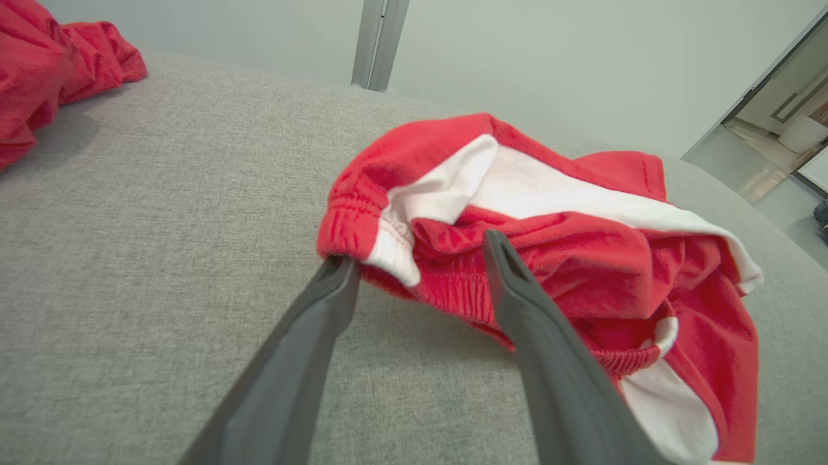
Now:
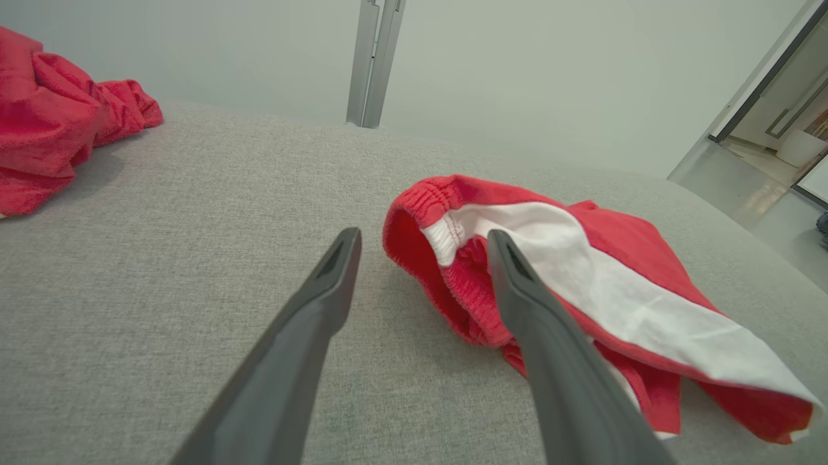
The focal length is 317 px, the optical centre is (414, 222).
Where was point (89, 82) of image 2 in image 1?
[50, 22]
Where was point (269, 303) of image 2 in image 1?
[285, 311]
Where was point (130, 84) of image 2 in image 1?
[106, 27]
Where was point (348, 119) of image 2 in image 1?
[353, 80]
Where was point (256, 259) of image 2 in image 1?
[266, 253]
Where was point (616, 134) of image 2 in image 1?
[635, 110]
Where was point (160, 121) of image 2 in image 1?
[143, 75]
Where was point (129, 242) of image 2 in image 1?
[105, 229]
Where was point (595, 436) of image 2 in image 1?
on the gripper
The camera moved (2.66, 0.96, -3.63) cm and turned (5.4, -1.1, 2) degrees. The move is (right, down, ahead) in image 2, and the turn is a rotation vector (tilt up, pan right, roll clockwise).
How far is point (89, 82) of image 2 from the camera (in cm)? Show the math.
Same point in image 1: (50, 22)
Lens distortion: too large to triangulate
Depth ≈ 20.4 cm
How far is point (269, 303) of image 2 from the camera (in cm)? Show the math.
Same point in image 1: (285, 311)
Lens distortion: small
Without the rotation = (285, 311) rotated by (-5.4, 1.1, -2) degrees = (292, 348)
Parallax in y = 348 - 303 = 45 px
Pixels from centre = 348 - 222 = 126 px
Depth = (focal length * move down - pixels from centre * move ahead) / parallax = (317 * 0.96 - 126 * (-3.63)) / 45 = (304.32 - (-457.38)) / 45 = 761.7 / 45 = 16.9 cm
